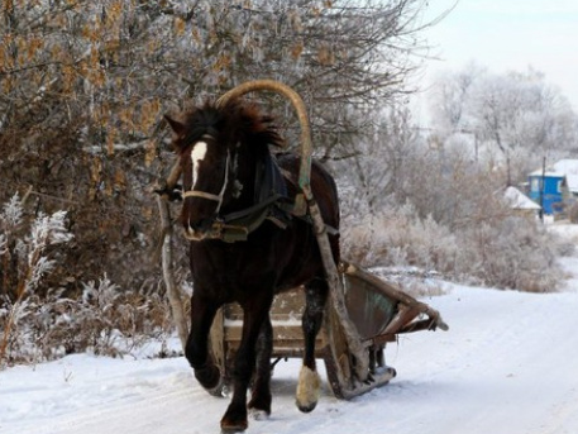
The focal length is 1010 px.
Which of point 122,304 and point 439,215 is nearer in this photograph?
point 122,304

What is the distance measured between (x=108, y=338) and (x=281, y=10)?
15.9 ft

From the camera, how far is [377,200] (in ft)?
95.9

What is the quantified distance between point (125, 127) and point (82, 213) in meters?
1.41

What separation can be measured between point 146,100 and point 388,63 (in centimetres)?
480

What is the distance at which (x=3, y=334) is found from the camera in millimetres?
9495

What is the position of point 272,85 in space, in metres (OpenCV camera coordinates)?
(-0.12, -0.95, 7.31)

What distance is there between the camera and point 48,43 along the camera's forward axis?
11.5 m

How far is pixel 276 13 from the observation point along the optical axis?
42.4 feet

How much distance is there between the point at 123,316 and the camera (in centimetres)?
1078

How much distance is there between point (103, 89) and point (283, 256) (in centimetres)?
508

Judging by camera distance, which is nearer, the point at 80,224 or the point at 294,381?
the point at 294,381

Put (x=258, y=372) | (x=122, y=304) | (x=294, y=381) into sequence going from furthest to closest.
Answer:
(x=122, y=304) → (x=294, y=381) → (x=258, y=372)

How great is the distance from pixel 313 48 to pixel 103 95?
138 inches

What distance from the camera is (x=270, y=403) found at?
728 cm

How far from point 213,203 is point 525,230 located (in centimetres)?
3490

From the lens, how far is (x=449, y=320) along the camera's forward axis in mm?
15352

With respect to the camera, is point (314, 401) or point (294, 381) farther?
point (294, 381)

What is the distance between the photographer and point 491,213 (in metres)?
35.1

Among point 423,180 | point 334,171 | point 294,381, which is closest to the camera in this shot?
point 294,381

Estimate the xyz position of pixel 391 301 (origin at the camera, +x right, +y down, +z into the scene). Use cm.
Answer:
(91, 75, 896)

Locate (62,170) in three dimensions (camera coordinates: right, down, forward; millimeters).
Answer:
(-2807, -581, 12440)

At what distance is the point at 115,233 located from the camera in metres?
12.7
